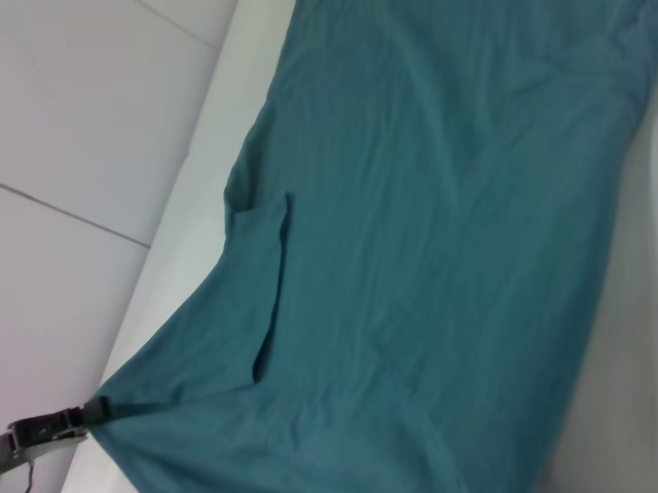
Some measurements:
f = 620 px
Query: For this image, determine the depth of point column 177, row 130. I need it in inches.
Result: around 41.6 inches
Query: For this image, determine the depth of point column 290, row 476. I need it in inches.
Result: around 15.7 inches
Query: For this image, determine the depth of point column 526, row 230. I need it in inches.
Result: around 12.4 inches
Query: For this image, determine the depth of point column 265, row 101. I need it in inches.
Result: around 28.3 inches
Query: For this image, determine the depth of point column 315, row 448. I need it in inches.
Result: around 15.0 inches
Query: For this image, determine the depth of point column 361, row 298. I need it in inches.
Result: around 16.0 inches
